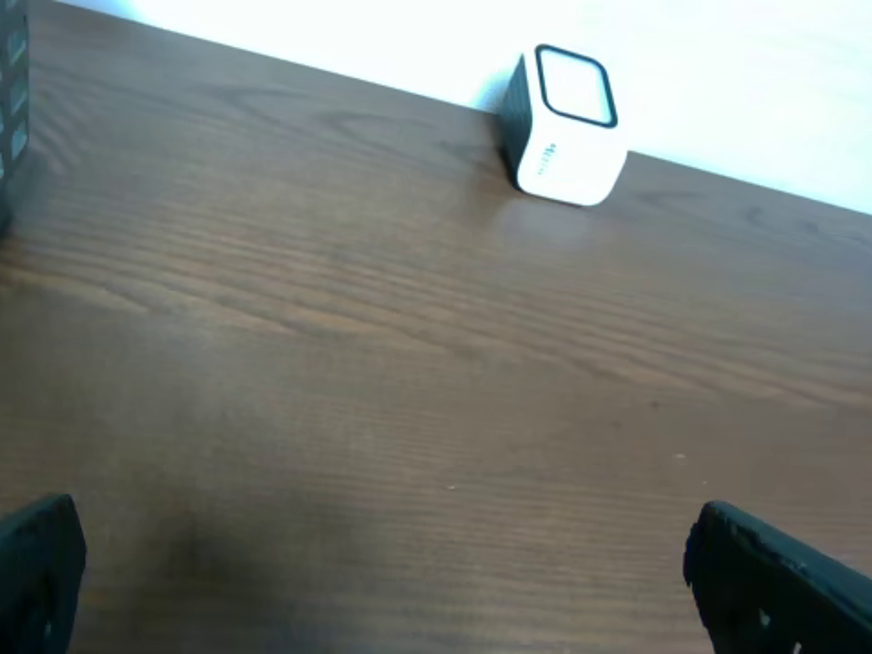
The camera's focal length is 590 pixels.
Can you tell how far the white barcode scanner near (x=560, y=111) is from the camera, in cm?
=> 46.4 centimetres
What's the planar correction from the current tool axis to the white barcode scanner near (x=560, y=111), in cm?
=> right by 12.5 centimetres, up by 2.2 centimetres
